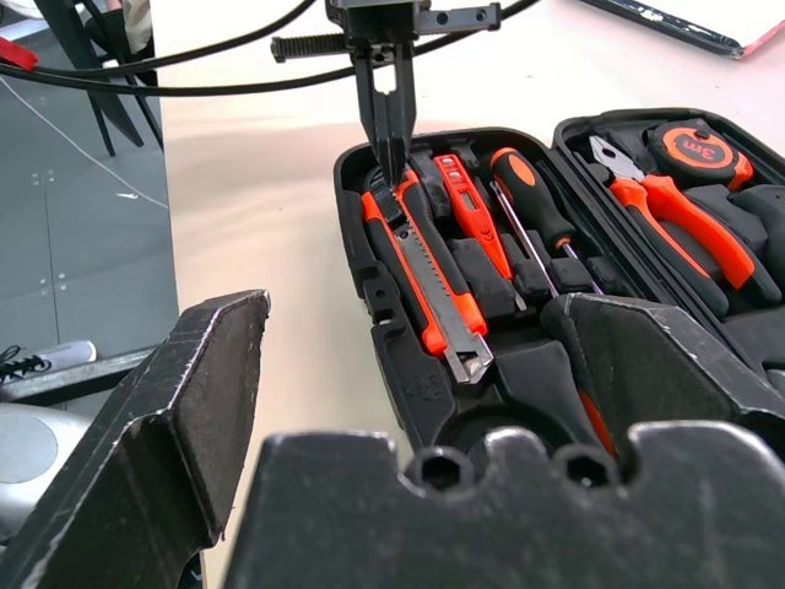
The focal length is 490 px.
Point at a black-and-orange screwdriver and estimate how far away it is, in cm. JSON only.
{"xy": [521, 183], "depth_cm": 28.2}
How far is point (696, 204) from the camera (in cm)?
28.1
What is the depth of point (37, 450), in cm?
33.6
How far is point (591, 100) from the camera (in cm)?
41.1
